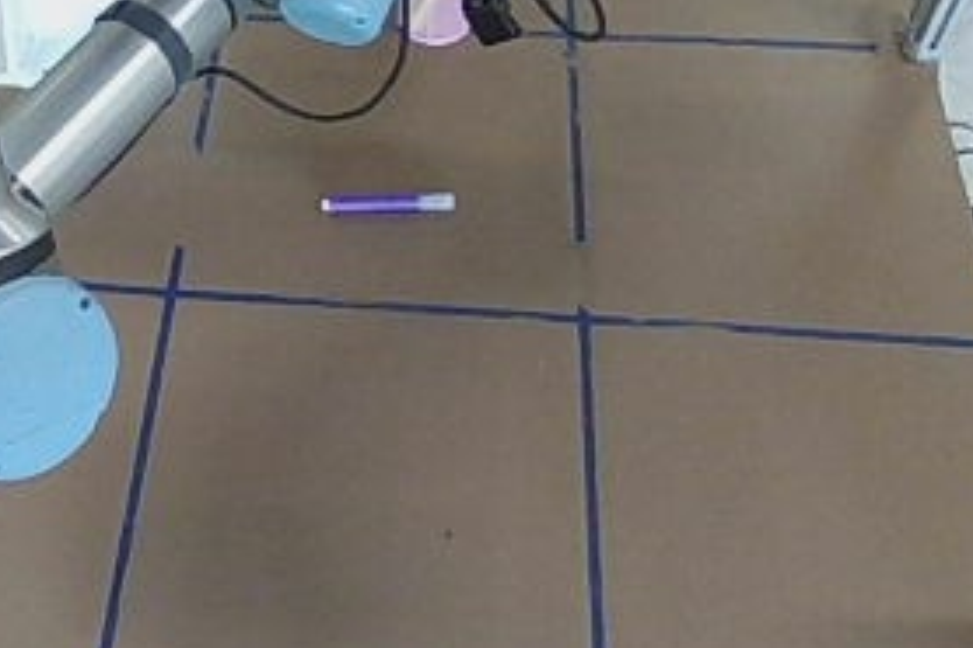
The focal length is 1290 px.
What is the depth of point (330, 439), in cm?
116.4
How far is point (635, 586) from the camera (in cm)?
108.3
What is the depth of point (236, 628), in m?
1.06
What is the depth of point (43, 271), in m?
0.70
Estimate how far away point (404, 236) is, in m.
1.30
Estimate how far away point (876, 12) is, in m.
1.49
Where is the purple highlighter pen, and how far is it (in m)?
(411, 204), 1.318 m
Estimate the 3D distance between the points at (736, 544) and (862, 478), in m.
0.14
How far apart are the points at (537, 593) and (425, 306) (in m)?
0.31
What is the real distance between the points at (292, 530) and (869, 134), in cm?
76.9
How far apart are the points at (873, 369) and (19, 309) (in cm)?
85.5
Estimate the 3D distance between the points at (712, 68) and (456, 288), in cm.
43.7
